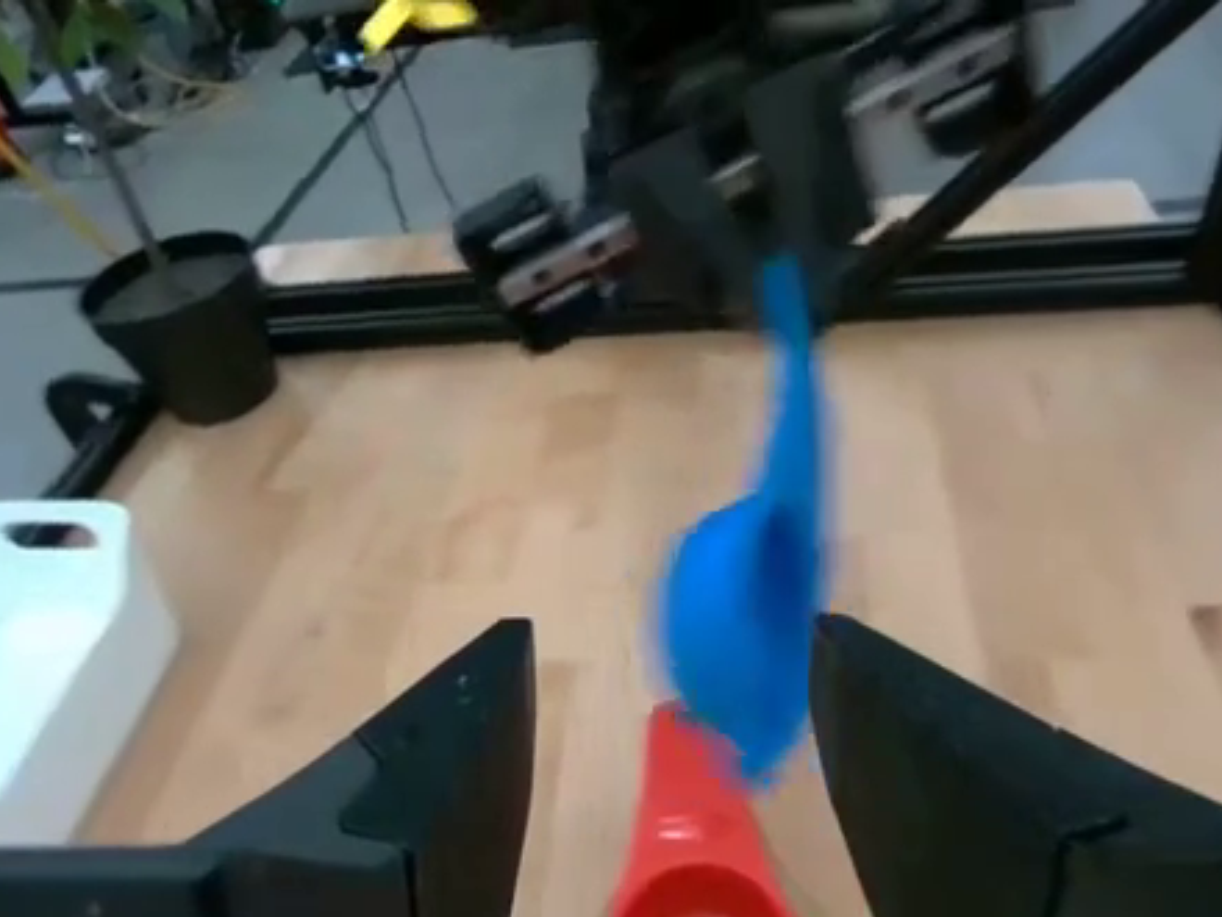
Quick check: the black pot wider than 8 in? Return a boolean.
False
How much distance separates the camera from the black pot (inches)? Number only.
22.8
